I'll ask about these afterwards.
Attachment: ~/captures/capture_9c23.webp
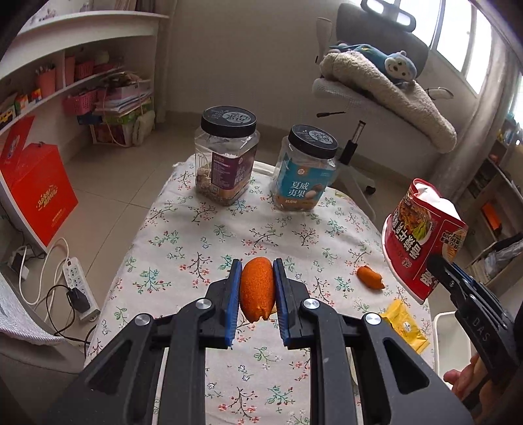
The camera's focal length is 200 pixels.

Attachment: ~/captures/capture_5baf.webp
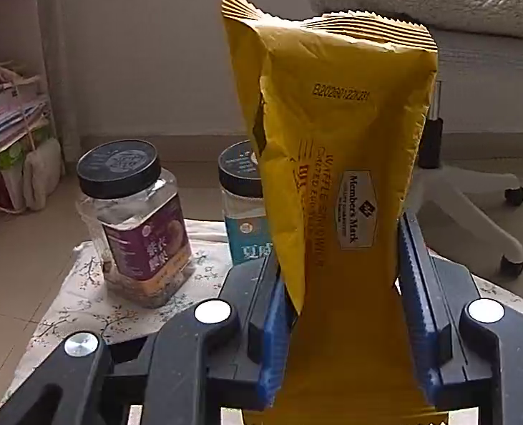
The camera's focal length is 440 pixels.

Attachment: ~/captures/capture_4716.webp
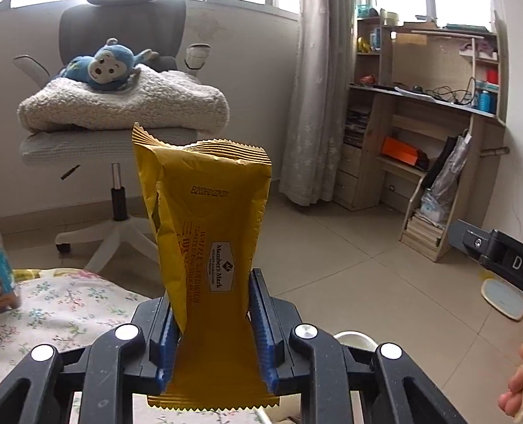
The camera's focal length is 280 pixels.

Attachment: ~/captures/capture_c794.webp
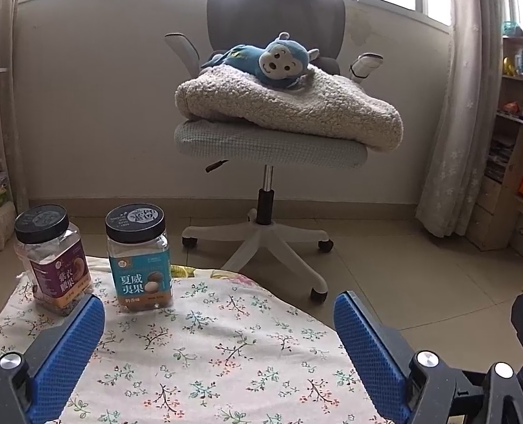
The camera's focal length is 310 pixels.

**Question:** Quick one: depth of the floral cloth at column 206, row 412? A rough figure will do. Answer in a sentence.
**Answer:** The camera is separated from the floral cloth at column 206, row 412 by 12 inches.

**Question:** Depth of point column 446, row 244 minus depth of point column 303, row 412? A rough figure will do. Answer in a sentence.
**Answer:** The distance from the camera to point column 446, row 244 exceeds that to point column 303, row 412 by 41 inches.

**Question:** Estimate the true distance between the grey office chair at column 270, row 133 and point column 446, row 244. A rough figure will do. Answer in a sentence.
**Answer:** Taking depth into account, the grey office chair at column 270, row 133 and point column 446, row 244 are 48 inches apart.

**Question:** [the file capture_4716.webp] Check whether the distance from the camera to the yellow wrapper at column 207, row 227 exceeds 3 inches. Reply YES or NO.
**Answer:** YES

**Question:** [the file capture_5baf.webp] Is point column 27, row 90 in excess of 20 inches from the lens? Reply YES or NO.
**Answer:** YES

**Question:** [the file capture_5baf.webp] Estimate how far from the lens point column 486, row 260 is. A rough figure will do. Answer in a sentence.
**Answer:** Point column 486, row 260 lies at roughly 35 inches from the camera.

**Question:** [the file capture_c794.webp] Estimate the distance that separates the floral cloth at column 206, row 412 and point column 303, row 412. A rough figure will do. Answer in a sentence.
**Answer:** Measured in 3D, the distance from the floral cloth at column 206, row 412 to point column 303, row 412 is 5 inches.

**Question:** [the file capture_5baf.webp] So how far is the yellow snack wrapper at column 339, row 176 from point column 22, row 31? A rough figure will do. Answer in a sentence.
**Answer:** The yellow snack wrapper at column 339, row 176 and point column 22, row 31 are 56 inches apart.

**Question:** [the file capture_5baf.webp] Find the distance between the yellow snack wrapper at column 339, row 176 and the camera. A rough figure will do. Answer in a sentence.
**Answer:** The distance between the camera and the yellow snack wrapper at column 339, row 176 comes out to 4 inches.

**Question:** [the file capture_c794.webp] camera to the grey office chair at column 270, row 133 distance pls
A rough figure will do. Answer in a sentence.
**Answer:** Measured from the camera, the grey office chair at column 270, row 133 is 27 inches away.

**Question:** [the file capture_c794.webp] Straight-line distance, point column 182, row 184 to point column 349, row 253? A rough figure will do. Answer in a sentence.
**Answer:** The straight-line distance between point column 182, row 184 and point column 349, row 253 is 31 inches.

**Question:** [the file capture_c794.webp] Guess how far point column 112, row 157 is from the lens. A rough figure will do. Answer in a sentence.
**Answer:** The camera is separated from point column 112, row 157 by 47 inches.

